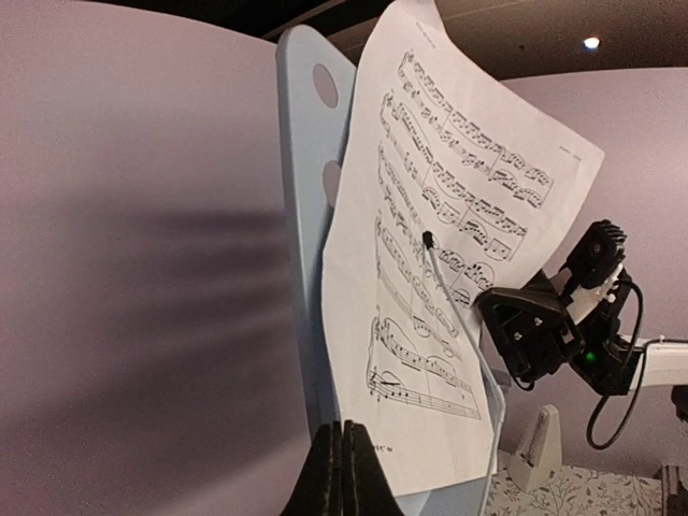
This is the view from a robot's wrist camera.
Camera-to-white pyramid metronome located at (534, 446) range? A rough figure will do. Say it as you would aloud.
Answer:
Sixty-five centimetres
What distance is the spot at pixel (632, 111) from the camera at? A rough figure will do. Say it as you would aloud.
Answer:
Fifty-eight centimetres
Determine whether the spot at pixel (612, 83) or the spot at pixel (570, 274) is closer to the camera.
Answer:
The spot at pixel (570, 274)
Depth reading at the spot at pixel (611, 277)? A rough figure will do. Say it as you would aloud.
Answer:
Twenty-four centimetres
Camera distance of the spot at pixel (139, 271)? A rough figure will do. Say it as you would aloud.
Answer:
Forty-three centimetres
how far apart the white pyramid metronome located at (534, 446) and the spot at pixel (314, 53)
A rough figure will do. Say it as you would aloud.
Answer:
Eighty-five centimetres
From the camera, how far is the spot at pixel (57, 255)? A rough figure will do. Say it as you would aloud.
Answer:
Thirty-five centimetres
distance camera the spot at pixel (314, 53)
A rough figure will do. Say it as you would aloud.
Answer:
Thirteen centimetres
